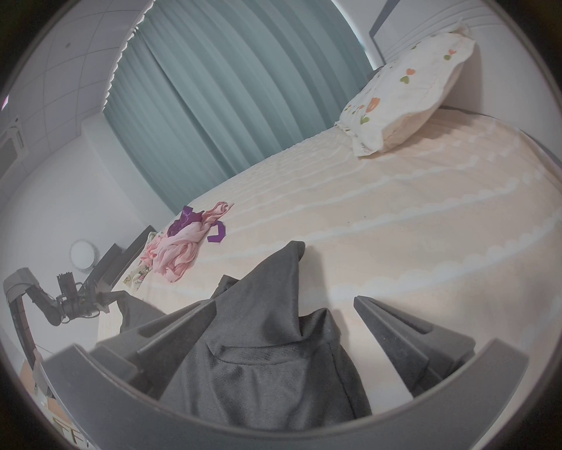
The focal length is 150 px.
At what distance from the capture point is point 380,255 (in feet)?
0.406

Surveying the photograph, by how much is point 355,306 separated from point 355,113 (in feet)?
1.849

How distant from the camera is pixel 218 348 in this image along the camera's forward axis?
107 millimetres

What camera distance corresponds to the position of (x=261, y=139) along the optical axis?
1.259 meters

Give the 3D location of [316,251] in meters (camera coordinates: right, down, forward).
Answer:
(0.041, 0.031, 0.171)

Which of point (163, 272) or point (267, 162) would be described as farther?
point (267, 162)

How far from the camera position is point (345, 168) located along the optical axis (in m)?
0.286

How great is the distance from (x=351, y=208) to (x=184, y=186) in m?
2.232

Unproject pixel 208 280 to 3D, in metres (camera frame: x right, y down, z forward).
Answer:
(-0.124, 0.096, 0.236)

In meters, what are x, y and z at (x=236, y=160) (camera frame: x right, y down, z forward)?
(-0.453, -0.653, 1.454)

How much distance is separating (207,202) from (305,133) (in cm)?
94.3

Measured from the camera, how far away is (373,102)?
0.262m

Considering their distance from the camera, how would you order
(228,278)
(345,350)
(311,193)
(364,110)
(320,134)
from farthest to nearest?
(320,134), (364,110), (311,193), (228,278), (345,350)

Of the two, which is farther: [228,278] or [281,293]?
[228,278]

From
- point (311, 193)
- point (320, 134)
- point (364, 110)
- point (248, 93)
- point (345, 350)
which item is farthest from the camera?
point (248, 93)

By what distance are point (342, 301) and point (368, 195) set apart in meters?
0.150

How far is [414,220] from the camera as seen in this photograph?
0.412 feet

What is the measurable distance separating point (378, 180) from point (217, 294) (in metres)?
0.270

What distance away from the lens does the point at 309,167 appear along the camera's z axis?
401 mm

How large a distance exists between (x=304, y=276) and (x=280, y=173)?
0.415 meters

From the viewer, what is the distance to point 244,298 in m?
0.129

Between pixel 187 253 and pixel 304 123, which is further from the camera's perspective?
pixel 304 123

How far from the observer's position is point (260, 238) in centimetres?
25.4
